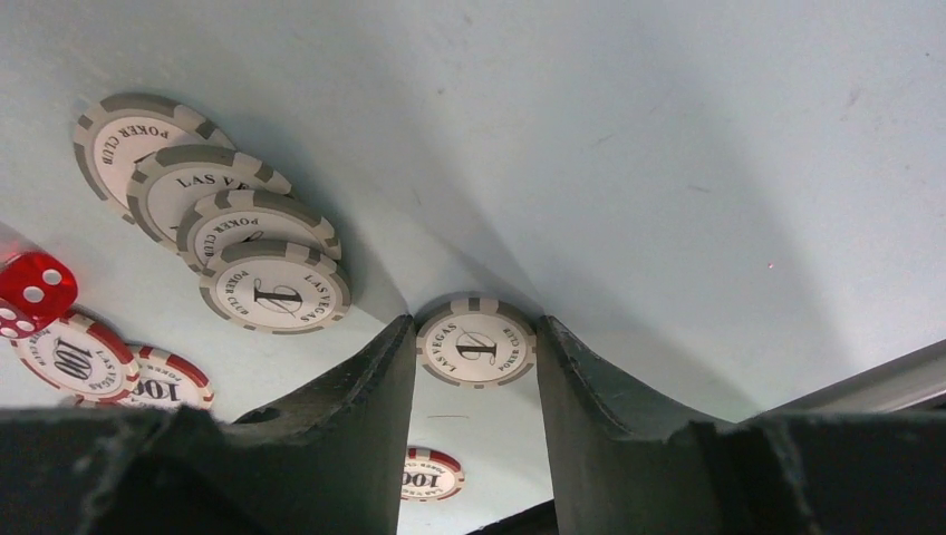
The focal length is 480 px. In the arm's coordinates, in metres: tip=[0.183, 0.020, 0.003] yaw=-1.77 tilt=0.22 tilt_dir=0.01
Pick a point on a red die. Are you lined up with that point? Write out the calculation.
Red die: pixel (37, 281)
Spot straight below the gripper: (474, 325)
Gap right in the picture: about -0.118 m
Gap up in the picture: about 0.025 m
Picture right, in the arm's axes = (cos(yaw), sin(yaw)) = (cos(-1.77), sin(-1.77)) = (-0.198, -0.980)
Picture up, in the arm's axes = (-sin(yaw), cos(yaw)) = (0.980, -0.198)
Move = gap right * picture right + gap up * picture up = -0.118 * (-0.198, -0.980) + 0.025 * (0.980, -0.198) = (0.048, 0.111) m
New position = tip + move = (0.183, 0.020) + (0.048, 0.111) = (0.231, 0.131) m
Distance to move = sqrt(0.048^2 + 0.111^2) = 0.121 m
Lined up (within 0.02 m)? 0.121 >= 0.02, so no
